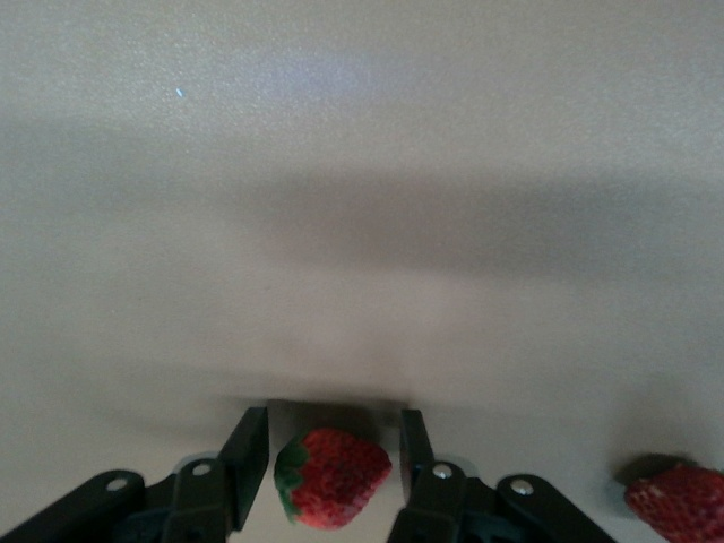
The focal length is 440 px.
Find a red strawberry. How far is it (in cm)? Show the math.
Location: (330, 472)
Edge pixels: (292, 519), (353, 437)
Span in the image = sqrt((353 - 292)^2 + (519 - 437)^2) = 102 px
Physical span ≈ 3.3 cm
Distance = focal length * physical span / span in the image = 440 * 3.3 / 102 = 14.2 cm
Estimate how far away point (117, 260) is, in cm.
14.6
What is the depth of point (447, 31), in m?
0.122
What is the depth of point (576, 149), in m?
0.129
